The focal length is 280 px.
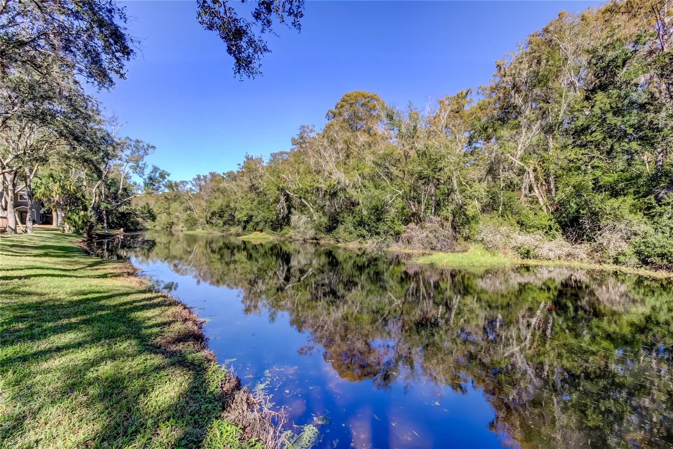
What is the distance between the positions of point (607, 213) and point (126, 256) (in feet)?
97.3

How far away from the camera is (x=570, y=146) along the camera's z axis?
18.9 m

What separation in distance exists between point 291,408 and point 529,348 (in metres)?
5.56

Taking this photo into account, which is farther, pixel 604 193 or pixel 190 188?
pixel 190 188

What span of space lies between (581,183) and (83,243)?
116 feet

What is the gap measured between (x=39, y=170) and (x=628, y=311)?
152 ft

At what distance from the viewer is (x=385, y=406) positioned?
4.74 m

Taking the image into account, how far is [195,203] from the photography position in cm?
6488

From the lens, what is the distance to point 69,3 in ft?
23.5

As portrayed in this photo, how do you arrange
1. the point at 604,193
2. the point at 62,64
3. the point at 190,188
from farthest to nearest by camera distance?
the point at 190,188, the point at 604,193, the point at 62,64

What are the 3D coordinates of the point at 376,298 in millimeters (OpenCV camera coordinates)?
(1586, 2915, 11203)

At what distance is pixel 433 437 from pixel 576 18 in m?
29.7

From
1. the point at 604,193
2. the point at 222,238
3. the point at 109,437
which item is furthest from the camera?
the point at 222,238

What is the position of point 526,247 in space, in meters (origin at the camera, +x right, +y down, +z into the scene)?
(12.23, 1.48, 18.27)

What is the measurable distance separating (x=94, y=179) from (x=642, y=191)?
44.4 metres

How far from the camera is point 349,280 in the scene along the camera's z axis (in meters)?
14.5

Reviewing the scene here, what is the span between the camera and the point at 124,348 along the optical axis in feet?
15.5

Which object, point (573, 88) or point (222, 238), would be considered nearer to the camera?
point (573, 88)

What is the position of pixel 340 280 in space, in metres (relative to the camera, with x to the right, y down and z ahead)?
(0.21, 2.88, 14.67)

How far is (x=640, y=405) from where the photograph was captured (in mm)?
4500

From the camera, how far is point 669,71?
565 inches

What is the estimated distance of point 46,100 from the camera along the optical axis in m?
9.20

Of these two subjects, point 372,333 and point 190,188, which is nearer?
point 372,333
